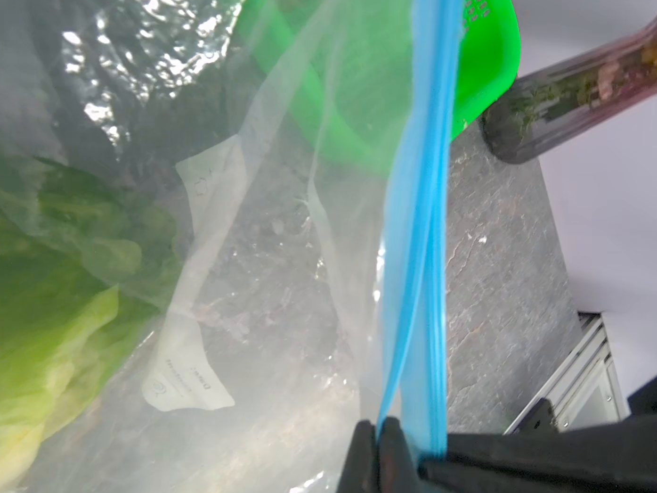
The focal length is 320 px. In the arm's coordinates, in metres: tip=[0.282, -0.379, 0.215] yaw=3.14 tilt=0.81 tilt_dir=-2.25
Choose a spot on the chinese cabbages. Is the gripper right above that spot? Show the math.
Chinese cabbages: pixel (11, 347)
Going straight down, the gripper lands at: (237, 353)
Error right in the image ≈ -0.126 m
Error up in the image ≈ 0.015 m
Image right, in the arm's axes = (cos(yaw), sin(yaw)) = (cos(3.14), sin(3.14)) = (-1.000, 0.002)
Image up, in the arm's axes = (-sin(yaw), cos(yaw)) = (-0.002, -1.000)
Move = error right × image right + error up × image up = -0.126 × (-1.000, 0.002) + 0.015 × (-0.002, -1.000) = (0.126, -0.015) m
New position = tip + move = (0.282, -0.379) + (0.126, -0.015) = (0.408, -0.394) m
Distance to move = √(0.126² + (-0.015)²) = 0.127 m
Lined up (within 0.02 m)? 0.127 ≥ 0.02, so no
